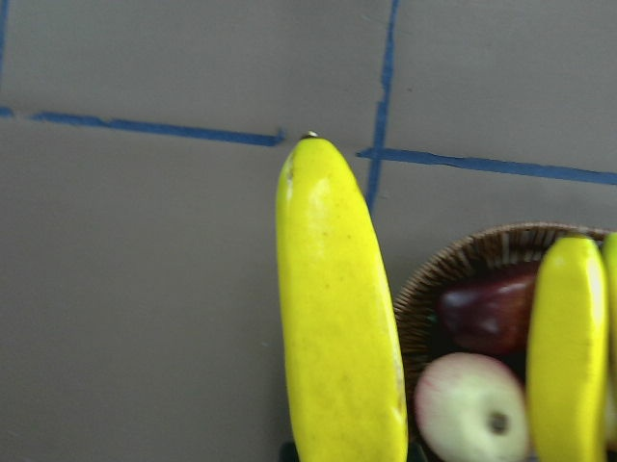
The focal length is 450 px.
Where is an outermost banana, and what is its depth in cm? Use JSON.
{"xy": [343, 365], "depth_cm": 12.3}
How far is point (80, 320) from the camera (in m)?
0.438
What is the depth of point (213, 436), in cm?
41.4
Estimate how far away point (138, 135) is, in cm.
43.1
